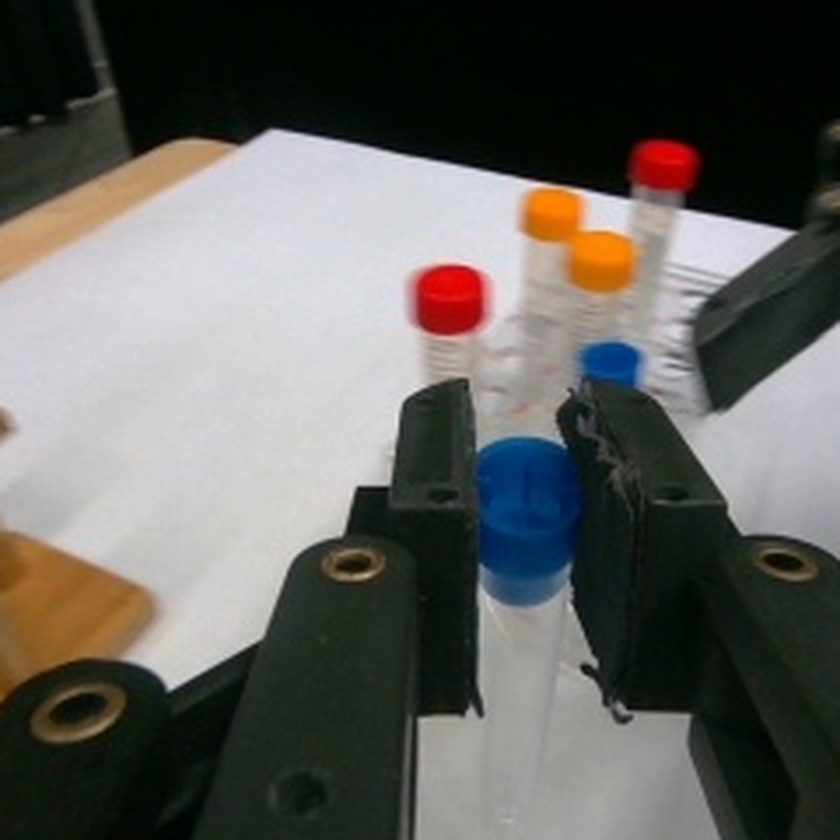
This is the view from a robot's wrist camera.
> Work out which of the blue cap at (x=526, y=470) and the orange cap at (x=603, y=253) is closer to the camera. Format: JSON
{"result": "blue cap"}
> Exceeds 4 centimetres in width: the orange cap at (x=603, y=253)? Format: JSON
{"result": false}
